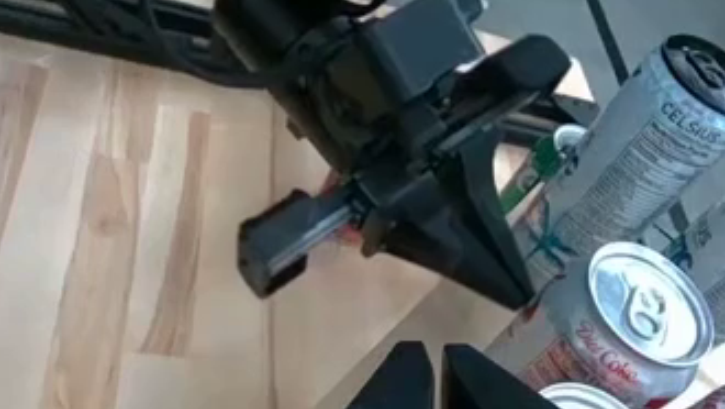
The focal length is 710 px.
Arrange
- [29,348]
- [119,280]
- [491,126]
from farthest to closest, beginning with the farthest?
[119,280] → [29,348] → [491,126]

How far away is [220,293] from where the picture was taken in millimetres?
512

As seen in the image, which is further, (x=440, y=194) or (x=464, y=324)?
(x=464, y=324)

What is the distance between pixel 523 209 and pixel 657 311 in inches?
7.59

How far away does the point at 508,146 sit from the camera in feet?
2.41

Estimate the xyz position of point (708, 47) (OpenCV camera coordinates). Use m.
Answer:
(0.162, -0.073, 0.334)

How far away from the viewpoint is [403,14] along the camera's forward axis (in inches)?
10.85

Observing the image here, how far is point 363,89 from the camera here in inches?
11.56

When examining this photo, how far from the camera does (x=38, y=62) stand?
1.951 ft

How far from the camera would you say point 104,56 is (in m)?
0.62

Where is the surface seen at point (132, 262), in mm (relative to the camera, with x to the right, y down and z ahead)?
(-161, 41, 504)

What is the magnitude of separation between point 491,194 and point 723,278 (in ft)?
0.38

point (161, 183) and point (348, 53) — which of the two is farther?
point (161, 183)

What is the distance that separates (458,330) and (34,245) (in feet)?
0.98

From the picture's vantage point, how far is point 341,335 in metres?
0.52

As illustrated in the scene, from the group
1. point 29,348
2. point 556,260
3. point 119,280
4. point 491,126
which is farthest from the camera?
point 119,280

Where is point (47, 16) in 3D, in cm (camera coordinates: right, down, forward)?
(-26.1, -15.5, 60.9)

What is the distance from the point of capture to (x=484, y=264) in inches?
12.39

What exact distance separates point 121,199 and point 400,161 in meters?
0.29

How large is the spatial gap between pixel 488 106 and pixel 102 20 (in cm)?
39.0

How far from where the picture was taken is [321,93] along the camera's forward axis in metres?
0.32

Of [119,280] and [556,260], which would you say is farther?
[119,280]

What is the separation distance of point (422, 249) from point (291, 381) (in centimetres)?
20.5
